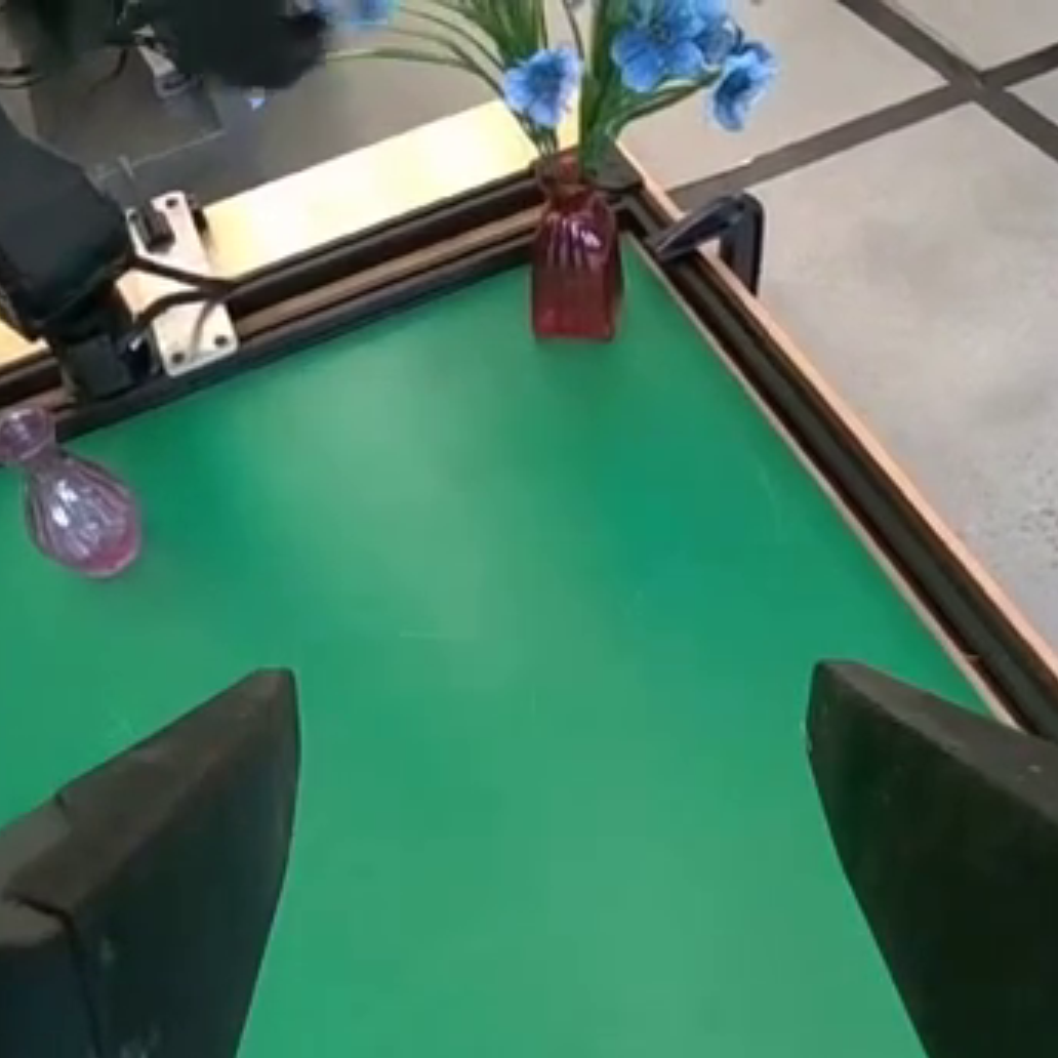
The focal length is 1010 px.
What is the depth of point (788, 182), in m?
1.908
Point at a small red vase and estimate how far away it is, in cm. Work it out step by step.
Position in the image: (576, 244)
Opposite edges: (578, 167), (578, 339)
Apparent span = 339 − 167 = 172 px
Physical span ≈ 10.6 cm
Distance from the camera = focal length × physical span / apparent span = 1010 × 10.6 / 172 = 62.2 cm
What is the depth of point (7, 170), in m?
0.533
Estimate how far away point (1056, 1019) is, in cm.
6.9
